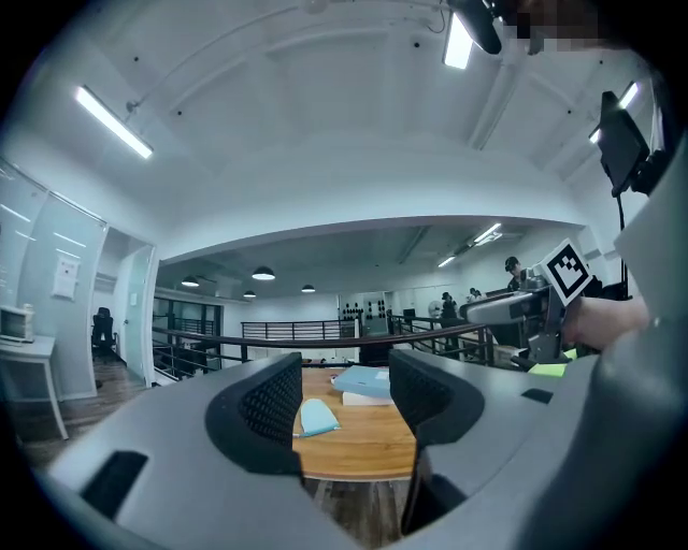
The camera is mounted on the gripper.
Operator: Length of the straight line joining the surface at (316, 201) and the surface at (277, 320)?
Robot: roughly 22.9 feet
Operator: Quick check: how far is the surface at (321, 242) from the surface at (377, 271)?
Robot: roughly 10.1 feet
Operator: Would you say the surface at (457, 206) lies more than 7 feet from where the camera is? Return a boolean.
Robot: false
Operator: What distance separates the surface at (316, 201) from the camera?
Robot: roughly 5.6 feet
